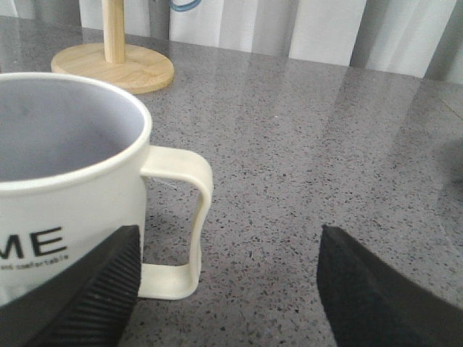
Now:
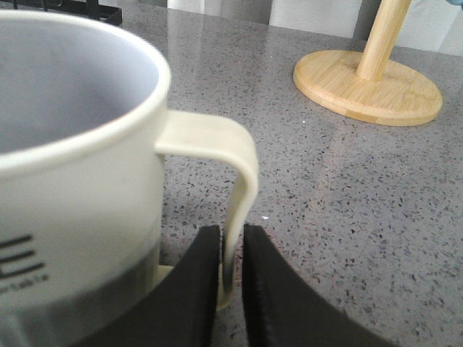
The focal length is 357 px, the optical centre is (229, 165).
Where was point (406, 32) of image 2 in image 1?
[189, 32]
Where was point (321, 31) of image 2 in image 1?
hidden
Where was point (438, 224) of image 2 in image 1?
hidden
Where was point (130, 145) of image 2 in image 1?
moved
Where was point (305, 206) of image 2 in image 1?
out of view
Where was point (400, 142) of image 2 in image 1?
hidden
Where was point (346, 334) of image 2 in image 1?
on the gripper
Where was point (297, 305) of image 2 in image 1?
on the gripper
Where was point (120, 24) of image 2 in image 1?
out of view
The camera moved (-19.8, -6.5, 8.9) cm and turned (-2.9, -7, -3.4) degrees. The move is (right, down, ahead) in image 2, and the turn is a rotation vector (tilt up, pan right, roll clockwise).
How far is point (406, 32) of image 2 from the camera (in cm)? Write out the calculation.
Same point in image 1: (189, 32)
Lens distortion: small
Corrected for the turn = (189, 32) rotated by (2.9, 7, 3.4) degrees = (241, 11)
Parallax in x = 241 - 406 = -165 px
Pixels from centre = 241 - 229 = 12 px
Depth = (focal length × move right - pixels from centre × move ahead) / parallax = (357 × (-19.8) - 12 × 8.9) / (-165) = (-7068.6 - 106.8) / (-165) = -7175.4 / (-165) = 43.5 cm
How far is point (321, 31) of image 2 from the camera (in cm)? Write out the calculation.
Same point in image 1: hidden, so can't triangulate
Estimated depth ≈ 45.0 cm
